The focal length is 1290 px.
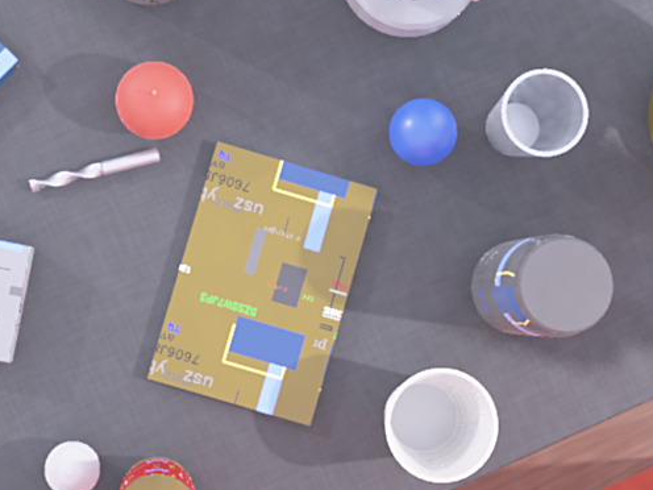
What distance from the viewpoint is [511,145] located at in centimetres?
101.5

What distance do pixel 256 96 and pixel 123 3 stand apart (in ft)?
0.438

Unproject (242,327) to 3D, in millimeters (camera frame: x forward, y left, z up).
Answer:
(1040, 67, -66)

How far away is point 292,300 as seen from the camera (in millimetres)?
1046

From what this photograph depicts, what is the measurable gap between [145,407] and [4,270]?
0.519 feet

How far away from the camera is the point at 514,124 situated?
1.082 m

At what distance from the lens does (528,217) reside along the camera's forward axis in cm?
108.4

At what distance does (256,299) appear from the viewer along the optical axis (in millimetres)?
1042

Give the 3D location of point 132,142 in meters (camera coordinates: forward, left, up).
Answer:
(1.044, 0.158, 0.083)

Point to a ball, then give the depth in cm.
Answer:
[73, 469], 98.5 cm

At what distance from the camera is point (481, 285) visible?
103.8 cm

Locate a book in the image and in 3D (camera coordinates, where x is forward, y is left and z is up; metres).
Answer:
(262, 283), at (1.043, 0.052, -0.031)

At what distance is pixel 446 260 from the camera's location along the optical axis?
1073mm

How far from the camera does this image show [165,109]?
99.5 centimetres
